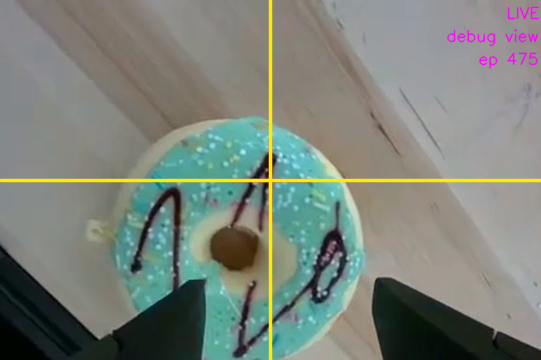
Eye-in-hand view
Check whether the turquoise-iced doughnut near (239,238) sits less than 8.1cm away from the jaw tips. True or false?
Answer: true
